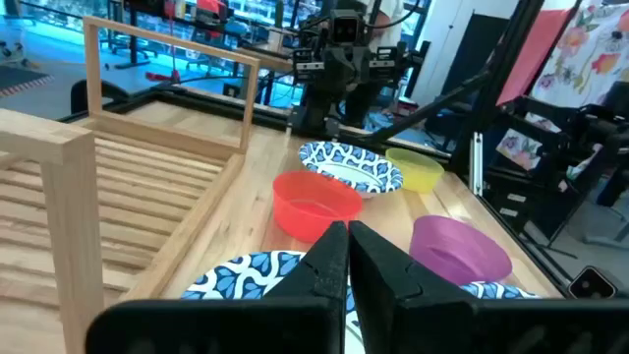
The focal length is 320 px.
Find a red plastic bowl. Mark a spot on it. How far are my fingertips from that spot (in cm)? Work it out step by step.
Where the fingertips would meet: at (347, 236), depth ≈ 11.0 cm
Red plastic bowl: at (315, 201), depth ≈ 46.4 cm
Ahead = object depth - fingertip depth = 46.4 - 11.0 = 35.4 cm
Right of the fingertips ≈ -1.2 cm
Down from the fingertips ≈ 1.1 cm
Distance = √(ahead² + right² + down²) = √(35.4² + (-1.2)² + 1.1²) = 35.4 cm
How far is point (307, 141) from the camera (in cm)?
73.8
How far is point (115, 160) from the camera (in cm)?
44.9
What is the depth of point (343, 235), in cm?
9.2
